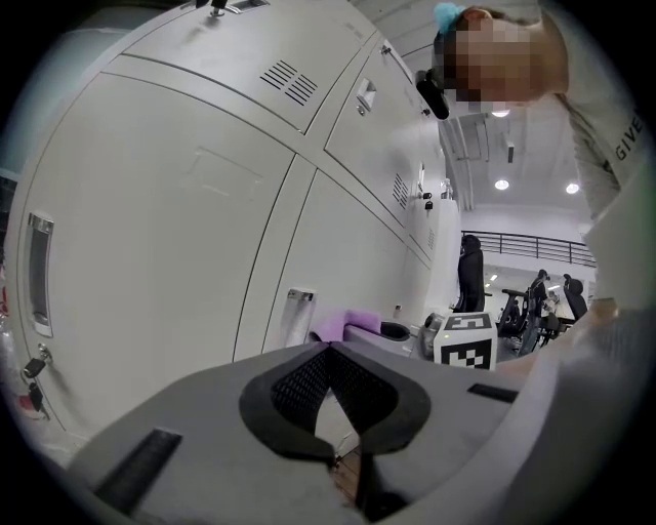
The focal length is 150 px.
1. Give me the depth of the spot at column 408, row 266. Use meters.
Approx. 0.378 meters
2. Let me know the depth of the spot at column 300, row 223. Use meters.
Approx. 0.168 meters
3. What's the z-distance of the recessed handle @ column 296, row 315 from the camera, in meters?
Approx. 0.177 meters
